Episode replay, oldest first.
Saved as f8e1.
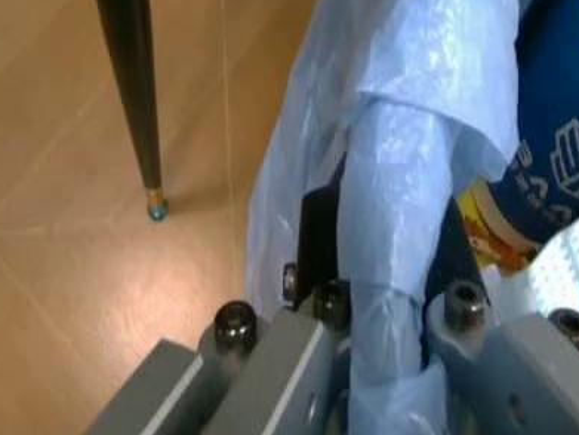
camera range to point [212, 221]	797 mm
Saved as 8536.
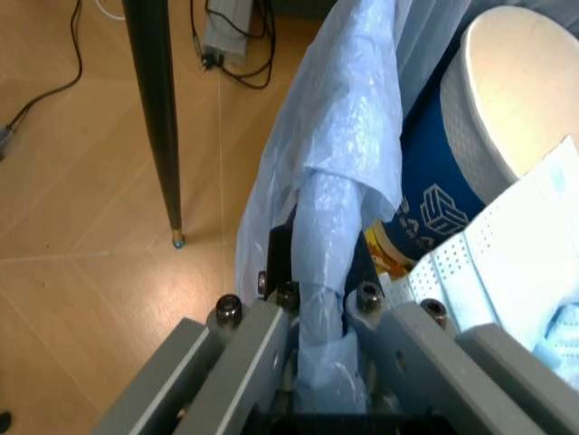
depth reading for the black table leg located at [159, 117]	401 mm
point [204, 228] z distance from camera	795 mm
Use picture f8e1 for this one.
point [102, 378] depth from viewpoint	743 mm
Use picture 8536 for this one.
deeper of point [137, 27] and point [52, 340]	point [52, 340]
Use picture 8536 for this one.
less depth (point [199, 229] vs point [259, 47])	point [199, 229]
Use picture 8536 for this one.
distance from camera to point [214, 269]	775 mm
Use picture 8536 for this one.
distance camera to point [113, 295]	715 mm
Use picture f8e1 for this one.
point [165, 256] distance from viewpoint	781 mm
